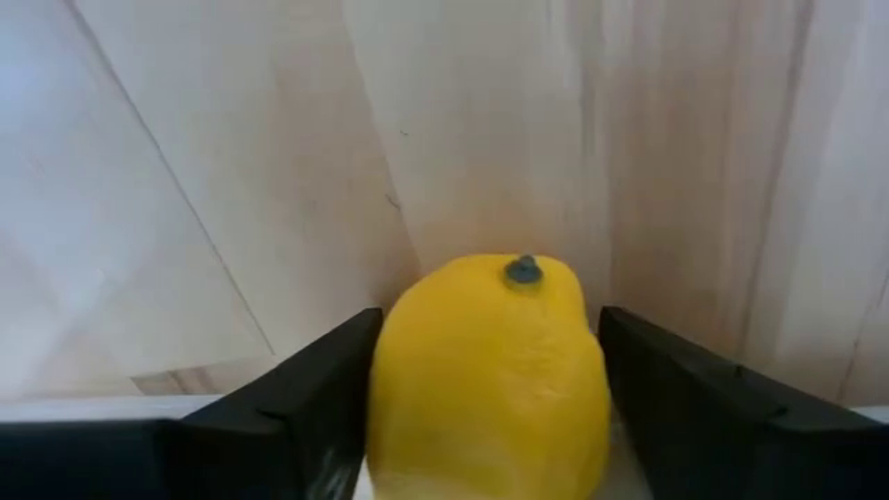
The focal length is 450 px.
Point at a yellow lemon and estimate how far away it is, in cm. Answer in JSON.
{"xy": [489, 422], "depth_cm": 7.4}
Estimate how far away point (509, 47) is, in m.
0.081
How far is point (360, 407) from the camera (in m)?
0.086
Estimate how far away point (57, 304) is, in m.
0.110
